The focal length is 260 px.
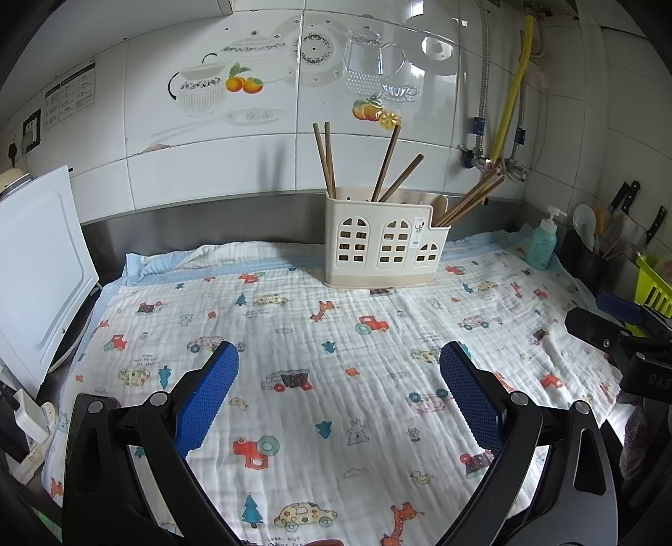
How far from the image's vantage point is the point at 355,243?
0.36 metres

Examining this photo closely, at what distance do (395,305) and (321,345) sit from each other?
13.2cm

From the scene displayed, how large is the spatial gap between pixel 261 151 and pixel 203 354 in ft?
1.11

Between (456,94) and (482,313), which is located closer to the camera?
(482,313)

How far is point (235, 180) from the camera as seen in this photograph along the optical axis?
418 mm

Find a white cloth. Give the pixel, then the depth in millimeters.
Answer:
(319, 336), 316 millimeters

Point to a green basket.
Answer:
(652, 285)

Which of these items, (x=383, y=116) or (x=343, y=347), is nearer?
(x=343, y=347)

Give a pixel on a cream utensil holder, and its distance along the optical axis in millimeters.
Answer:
(384, 248), 372 millimeters

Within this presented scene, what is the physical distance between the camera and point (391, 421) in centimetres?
22.3

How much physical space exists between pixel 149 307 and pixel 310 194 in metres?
0.34

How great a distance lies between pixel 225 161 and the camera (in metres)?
0.39

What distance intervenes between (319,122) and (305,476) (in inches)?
19.48

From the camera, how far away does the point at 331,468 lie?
179 mm

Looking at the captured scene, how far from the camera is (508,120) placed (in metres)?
0.42

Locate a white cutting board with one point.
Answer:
[37,260]

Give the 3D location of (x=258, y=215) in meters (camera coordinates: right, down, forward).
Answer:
(-0.143, -0.100, 0.440)

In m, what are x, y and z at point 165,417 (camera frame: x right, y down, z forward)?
(-0.051, 0.043, 0.055)

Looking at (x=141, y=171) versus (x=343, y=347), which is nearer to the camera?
(x=343, y=347)

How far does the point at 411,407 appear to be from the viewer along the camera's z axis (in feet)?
0.78

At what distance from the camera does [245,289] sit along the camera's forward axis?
38.2 centimetres
